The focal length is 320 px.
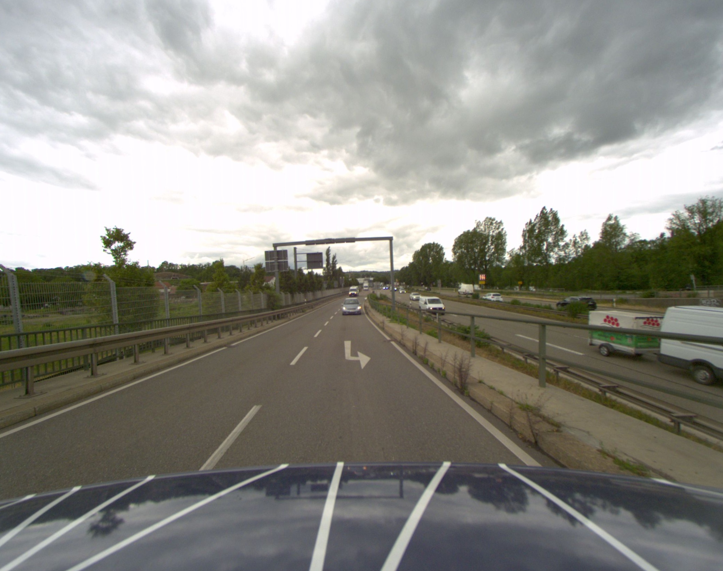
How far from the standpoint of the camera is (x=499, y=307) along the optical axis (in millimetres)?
40504

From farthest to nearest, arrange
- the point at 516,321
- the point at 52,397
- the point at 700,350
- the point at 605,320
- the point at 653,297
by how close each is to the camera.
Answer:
the point at 653,297, the point at 516,321, the point at 605,320, the point at 700,350, the point at 52,397

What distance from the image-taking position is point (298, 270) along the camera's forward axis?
46.4 m

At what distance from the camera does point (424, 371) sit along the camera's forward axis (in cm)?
726

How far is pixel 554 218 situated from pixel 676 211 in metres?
27.7

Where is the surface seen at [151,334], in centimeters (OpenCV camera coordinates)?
(-644, 149, 904)

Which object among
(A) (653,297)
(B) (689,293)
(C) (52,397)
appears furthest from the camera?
(A) (653,297)

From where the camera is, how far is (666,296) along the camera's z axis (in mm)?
42568

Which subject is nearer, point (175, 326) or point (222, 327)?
point (175, 326)

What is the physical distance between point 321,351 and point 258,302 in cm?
1281

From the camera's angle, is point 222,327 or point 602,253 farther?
point 602,253

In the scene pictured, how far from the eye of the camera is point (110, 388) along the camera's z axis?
5.74 m

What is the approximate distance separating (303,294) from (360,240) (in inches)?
555

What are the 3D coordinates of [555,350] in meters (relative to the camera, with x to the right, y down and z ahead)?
(10.33, 3.57, 17.62)

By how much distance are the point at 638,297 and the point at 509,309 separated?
23084mm

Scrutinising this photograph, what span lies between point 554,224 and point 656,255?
25.3 meters

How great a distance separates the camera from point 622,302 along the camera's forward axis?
4107 centimetres

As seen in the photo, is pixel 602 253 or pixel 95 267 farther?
pixel 602 253

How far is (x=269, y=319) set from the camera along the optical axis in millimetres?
20601

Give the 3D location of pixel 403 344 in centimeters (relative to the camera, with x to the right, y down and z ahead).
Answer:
(132, 198, 1057)

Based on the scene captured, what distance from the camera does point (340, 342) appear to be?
12.3m

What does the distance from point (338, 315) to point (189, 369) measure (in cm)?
2143

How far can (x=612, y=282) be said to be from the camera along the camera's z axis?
5992cm
